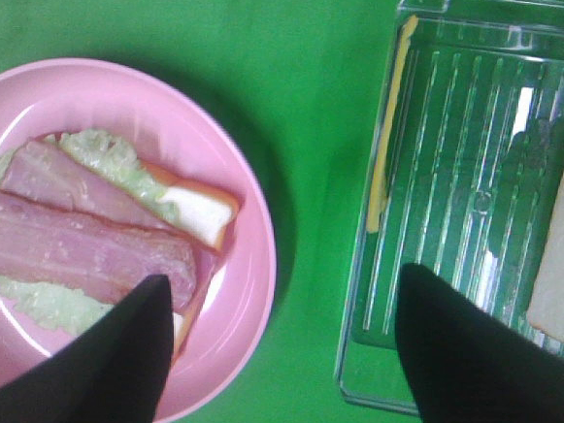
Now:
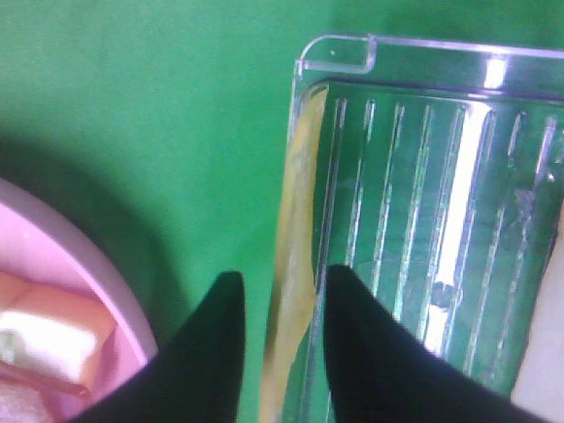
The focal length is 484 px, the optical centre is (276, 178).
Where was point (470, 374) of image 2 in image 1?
[502, 268]
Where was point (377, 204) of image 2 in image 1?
[436, 129]
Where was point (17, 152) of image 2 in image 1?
[182, 82]
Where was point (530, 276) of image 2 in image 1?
[549, 190]
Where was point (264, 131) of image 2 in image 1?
[358, 72]
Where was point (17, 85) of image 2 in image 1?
[190, 33]
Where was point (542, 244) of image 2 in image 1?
[558, 164]
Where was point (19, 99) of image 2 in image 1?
[189, 43]
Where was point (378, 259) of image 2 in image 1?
[434, 172]
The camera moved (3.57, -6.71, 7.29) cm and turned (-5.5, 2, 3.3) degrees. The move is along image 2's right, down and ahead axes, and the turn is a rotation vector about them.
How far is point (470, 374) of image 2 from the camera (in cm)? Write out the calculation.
Match in image 1: (502, 268)
Lens distortion: small
Without the rotation = (502, 268) rotated by (5.5, -2, -3.3) degrees = (483, 207)
Disparity in y = 207 - 374 = -167 px
Pixels from centre = 207 - 178 = 29 px
Depth = (focal length * move down - pixels from centre * move ahead) / disparity = (484 * (-6.71) - 29 * 7.29) / (-167) = (-3247.64 - 211.41) / (-167) = -3459.05 / (-167) = 20.7 cm
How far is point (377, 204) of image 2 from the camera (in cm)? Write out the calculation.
Match in image 1: (436, 129)
Lens distortion: small
Without the rotation = (436, 129) rotated by (5.5, -2, -3.3) degrees = (415, 74)
Disparity in y = 74 - 204 = -130 px
Pixels from centre = 74 - 178 = -104 px
Depth = (focal length * move down - pixels from centre * move ahead) / disparity = (484 * (-6.71) - (-104) * 7.29) / (-130) = (-3247.64 - (-758.16)) / (-130) = -2489.48 / (-130) = 19.1 cm
